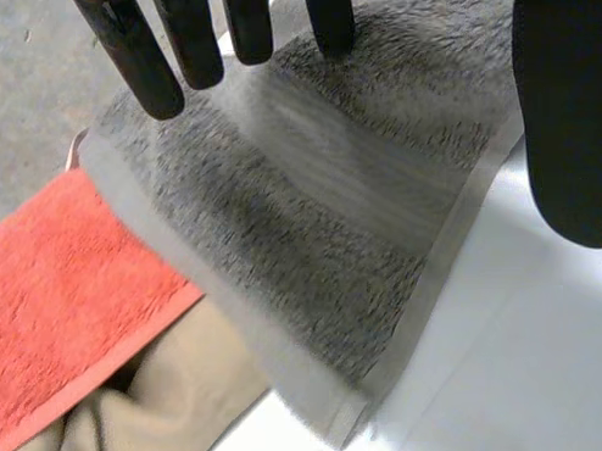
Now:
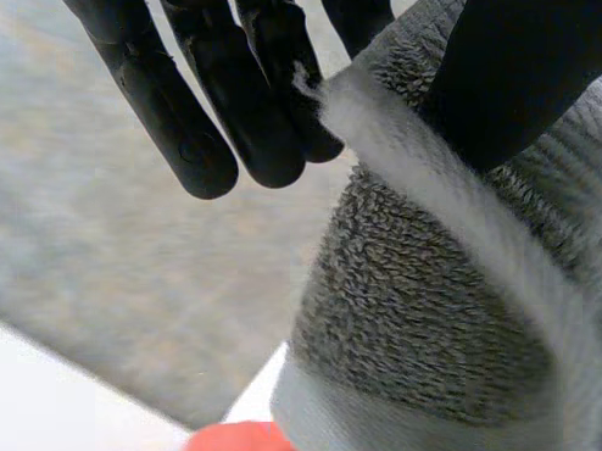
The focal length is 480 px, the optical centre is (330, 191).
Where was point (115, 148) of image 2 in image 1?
out of view
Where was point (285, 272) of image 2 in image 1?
[48, 142]
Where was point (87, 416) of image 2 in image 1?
out of view
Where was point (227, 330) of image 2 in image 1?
out of view
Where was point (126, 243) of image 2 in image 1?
out of view
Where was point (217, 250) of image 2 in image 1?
out of view
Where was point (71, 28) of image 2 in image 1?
out of view
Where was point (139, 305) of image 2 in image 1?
out of view
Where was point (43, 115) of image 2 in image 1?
out of view
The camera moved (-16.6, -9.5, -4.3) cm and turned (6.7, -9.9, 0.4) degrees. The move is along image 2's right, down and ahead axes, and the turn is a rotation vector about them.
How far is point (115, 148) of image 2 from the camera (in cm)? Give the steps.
Match in image 1: out of view, so can't triangulate
Estimated depth ≈ 54.2 cm
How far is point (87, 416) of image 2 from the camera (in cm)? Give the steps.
Match in image 1: out of view, so can't triangulate
Estimated depth ≈ 54.5 cm
